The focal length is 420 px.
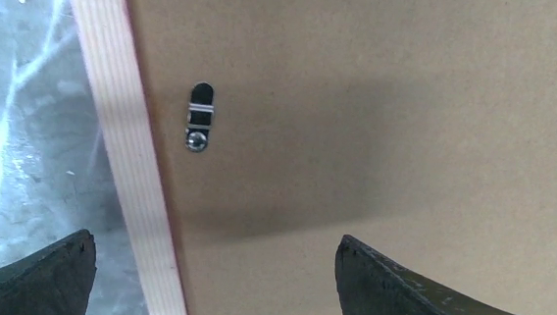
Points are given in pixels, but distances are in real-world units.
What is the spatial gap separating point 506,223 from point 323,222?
0.301 ft

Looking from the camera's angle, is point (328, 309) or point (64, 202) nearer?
point (64, 202)

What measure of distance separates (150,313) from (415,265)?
12.5cm

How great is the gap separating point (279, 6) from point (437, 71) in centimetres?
6.8

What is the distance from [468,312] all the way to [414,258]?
0.412 ft

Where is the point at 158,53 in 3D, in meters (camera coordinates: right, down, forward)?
(-0.040, -0.034, 0.139)

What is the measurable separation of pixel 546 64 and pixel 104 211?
0.598 feet

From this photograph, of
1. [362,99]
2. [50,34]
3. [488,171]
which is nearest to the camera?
[50,34]

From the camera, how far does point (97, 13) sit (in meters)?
0.129

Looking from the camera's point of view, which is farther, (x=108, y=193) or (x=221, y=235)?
(x=221, y=235)

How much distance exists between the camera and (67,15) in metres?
0.127

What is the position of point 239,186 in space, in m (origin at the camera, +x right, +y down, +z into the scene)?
(-0.016, 0.012, 0.167)

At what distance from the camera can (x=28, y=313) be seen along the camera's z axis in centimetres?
9.1

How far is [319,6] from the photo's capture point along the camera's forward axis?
149 mm

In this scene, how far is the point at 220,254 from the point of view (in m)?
0.176

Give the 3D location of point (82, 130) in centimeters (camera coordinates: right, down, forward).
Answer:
(-6.8, -1.0, 14.1)

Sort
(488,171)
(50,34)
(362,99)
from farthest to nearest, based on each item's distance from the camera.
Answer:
(488,171), (362,99), (50,34)

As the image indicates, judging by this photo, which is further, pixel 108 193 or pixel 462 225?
pixel 462 225

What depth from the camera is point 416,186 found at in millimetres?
190

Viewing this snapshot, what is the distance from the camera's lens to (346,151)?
175 millimetres

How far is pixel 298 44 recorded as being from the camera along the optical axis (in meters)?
0.153

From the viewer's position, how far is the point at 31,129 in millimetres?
135
